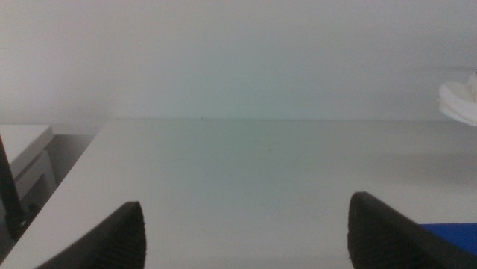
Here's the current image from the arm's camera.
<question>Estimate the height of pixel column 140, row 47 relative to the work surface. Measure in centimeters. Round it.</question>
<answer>roughly 14 centimetres</answer>
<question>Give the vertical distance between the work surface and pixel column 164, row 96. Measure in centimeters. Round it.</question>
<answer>roughly 5 centimetres</answer>
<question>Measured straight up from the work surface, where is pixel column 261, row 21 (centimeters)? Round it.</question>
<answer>roughly 18 centimetres</answer>
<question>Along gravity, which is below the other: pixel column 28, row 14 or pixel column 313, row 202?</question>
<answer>pixel column 313, row 202</answer>
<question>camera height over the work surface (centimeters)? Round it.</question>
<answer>roughly 26 centimetres</answer>
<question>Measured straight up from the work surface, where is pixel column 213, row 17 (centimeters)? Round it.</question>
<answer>roughly 19 centimetres</answer>
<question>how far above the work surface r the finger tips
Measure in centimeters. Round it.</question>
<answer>roughly 18 centimetres</answer>
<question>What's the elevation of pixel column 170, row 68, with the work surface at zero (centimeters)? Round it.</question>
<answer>roughly 10 centimetres</answer>
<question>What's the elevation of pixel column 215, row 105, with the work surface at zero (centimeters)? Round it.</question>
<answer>roughly 3 centimetres</answer>
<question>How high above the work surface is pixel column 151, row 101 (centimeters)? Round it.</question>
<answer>roughly 4 centimetres</answer>
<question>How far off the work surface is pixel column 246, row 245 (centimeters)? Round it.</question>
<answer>roughly 0 centimetres</answer>
